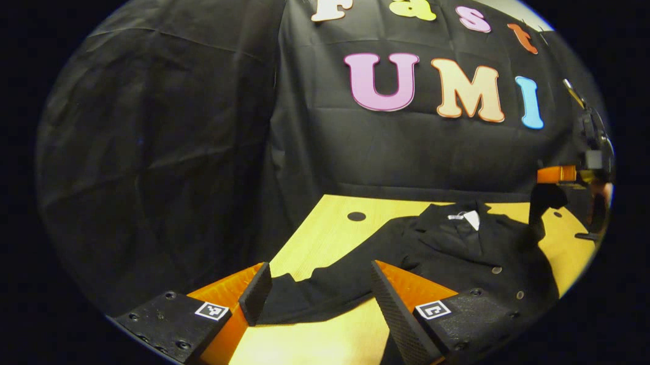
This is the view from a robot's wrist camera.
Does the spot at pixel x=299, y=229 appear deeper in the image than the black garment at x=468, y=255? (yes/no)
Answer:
Yes.
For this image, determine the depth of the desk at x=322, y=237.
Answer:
Roughly 42.6 cm.
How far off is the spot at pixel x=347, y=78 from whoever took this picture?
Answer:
Roughly 68.9 cm.
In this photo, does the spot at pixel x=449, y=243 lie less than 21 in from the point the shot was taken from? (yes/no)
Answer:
Yes.
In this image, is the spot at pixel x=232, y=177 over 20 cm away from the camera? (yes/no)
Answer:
Yes.
